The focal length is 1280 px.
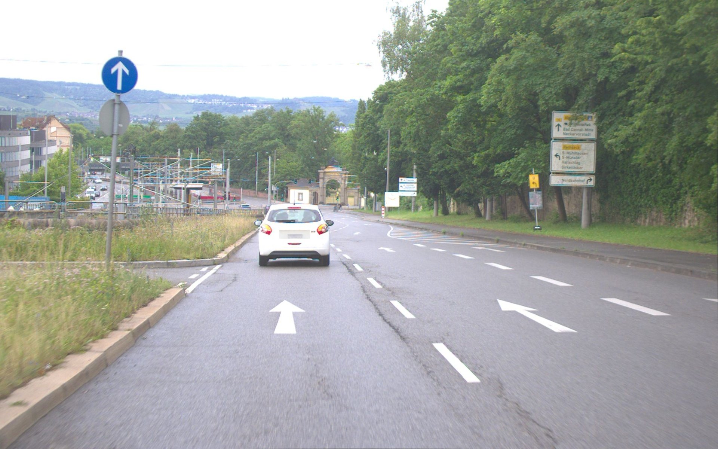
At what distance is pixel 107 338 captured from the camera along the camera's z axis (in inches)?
486

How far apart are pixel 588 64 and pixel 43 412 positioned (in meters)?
46.7

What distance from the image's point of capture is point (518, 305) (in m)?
18.4

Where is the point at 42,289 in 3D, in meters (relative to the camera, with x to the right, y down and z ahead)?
(-3.39, 0.75, 13.83)

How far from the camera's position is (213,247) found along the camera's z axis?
3105 centimetres

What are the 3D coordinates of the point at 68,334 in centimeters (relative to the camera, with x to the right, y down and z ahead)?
(-263, 104, 1167)

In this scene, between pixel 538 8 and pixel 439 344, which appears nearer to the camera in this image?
pixel 439 344

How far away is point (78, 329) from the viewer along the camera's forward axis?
11.6m

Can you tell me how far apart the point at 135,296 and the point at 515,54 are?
167 feet

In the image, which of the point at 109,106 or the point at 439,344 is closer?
the point at 439,344

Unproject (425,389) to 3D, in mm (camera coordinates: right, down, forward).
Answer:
(563, 1385, 10554)

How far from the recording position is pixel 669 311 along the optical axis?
17384 mm

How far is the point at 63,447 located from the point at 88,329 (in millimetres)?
4127

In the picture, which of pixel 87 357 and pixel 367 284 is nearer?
pixel 87 357

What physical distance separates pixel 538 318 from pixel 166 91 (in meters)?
7.15

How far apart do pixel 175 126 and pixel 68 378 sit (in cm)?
1056

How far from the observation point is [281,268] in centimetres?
2829

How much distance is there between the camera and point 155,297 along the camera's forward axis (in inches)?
659

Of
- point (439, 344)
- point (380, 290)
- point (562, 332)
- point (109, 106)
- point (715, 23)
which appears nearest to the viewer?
point (439, 344)

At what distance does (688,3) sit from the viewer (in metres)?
36.7

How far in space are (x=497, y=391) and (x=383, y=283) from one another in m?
13.3

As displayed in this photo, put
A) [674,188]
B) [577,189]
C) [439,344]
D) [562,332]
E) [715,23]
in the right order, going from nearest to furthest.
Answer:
[439,344] < [562,332] < [715,23] < [674,188] < [577,189]

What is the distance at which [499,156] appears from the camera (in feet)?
231
